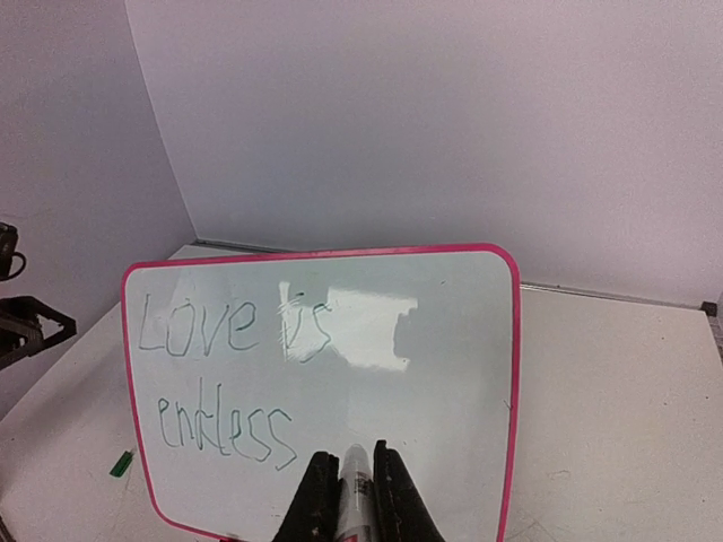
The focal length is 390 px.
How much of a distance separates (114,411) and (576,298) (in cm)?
74.4

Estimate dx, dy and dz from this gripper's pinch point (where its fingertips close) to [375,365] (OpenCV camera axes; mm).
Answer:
(14, 17, 186)

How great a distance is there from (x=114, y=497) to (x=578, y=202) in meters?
0.761

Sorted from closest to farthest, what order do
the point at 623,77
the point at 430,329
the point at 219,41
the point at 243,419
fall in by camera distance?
the point at 430,329 < the point at 243,419 < the point at 623,77 < the point at 219,41

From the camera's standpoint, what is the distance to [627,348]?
44.8 cm

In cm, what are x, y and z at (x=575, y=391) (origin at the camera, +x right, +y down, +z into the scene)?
(27.8, 14.9, 41.7)

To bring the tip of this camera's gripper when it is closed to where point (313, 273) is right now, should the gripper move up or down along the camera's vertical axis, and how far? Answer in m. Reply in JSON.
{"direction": "up", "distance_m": 0.050}

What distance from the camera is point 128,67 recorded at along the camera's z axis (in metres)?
0.682

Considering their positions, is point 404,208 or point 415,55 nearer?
point 415,55

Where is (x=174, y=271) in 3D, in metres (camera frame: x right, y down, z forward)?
(-0.155, 0.000, 0.315)

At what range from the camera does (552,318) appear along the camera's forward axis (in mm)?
525

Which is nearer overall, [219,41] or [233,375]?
[233,375]

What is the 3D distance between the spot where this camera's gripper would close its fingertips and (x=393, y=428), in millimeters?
197

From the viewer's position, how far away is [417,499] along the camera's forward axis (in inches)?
2.68

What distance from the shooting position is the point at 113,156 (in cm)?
70.4

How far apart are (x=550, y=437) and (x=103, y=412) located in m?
0.627

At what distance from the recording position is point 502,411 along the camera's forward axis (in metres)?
0.260

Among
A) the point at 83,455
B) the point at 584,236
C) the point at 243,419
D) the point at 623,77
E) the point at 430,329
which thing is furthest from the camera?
the point at 584,236

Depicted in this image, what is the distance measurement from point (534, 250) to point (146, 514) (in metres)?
0.671

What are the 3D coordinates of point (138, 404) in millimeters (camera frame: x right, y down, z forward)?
(-210, 130, 327)

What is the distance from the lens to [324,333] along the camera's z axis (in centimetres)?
28.8

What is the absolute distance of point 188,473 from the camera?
1.039 ft

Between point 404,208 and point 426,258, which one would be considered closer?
point 426,258

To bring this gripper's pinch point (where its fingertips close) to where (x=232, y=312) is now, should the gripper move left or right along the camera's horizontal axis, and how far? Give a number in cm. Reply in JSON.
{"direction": "left", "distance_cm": 10.0}

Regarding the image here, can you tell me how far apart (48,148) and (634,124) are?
0.973m

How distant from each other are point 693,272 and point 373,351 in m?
0.566

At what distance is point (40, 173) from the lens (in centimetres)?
55.5
